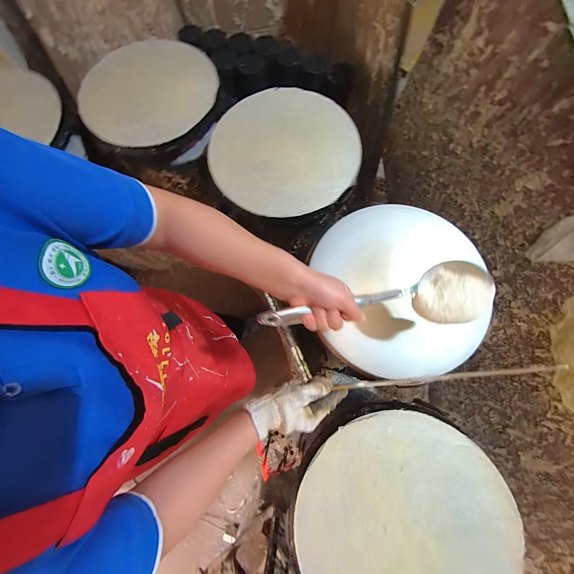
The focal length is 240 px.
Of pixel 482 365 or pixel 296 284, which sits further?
pixel 482 365

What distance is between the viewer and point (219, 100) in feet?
2.342

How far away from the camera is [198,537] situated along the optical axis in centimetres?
118.4

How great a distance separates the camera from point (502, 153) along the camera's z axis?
26.51 inches

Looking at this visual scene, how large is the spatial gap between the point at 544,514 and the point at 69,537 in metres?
0.901

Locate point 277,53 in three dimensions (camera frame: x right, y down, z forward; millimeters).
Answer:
(-35, -849, 890)

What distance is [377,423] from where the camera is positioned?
18.39 inches

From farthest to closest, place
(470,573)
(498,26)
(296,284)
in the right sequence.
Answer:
(498,26)
(470,573)
(296,284)

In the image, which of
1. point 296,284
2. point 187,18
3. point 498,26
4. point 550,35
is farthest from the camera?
point 187,18

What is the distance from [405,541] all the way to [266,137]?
3.001ft

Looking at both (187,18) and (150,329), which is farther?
(187,18)

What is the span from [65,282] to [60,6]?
60.78 inches

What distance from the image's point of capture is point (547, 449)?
550 millimetres

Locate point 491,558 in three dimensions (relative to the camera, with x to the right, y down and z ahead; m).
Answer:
(0.351, 0.465, 0.420)

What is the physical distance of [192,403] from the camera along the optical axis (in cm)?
49.9

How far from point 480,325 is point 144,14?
1.612m

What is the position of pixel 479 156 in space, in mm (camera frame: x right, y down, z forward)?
(592, -400, 752)

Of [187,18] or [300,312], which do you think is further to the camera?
[187,18]

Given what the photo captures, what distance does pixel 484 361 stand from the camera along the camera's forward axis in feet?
2.329

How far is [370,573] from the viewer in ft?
1.390

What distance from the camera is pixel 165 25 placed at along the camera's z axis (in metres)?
1.017

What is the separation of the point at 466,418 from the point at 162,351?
2.984 feet

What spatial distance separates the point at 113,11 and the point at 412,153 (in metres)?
1.406
